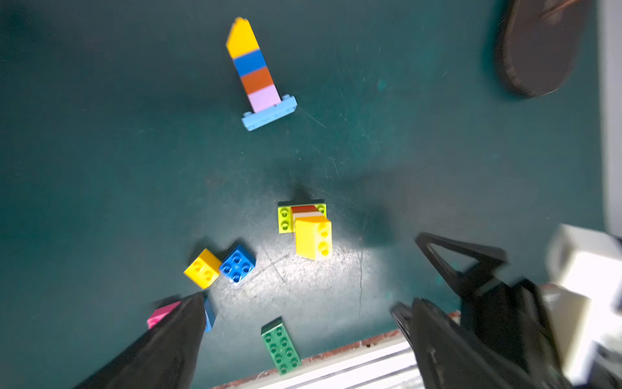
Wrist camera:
**Question:** Could a parallel gripper set to 7cm close around the long green brick at column 277, row 341?
[a] No
[b] Yes
**Answer:** b

**Question:** I want to know how far the pink brick at column 264, row 98 is from the small yellow lego brick at column 201, row 272.
[a] 20cm
[b] 30cm
**Answer:** a

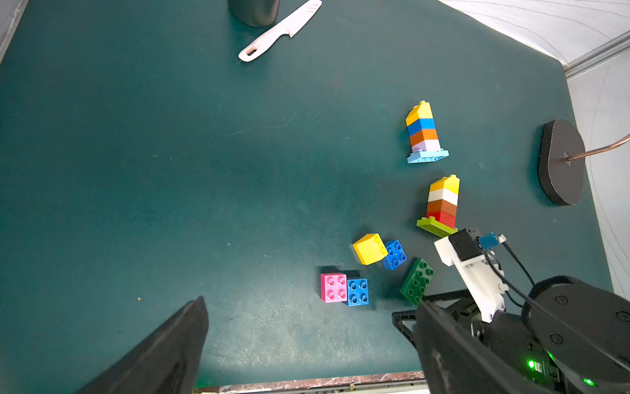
**Question:** Could a parallel gripper set to 2cm close around the pink brick at column 333, row 281?
[a] No
[b] Yes
**Answer:** a

**Question:** I want to know how far the blue brick at column 394, row 259 is from the green brick at column 421, row 274.
[a] 9cm
[b] 23cm
[c] 5cm
[d] 14cm
**Answer:** c

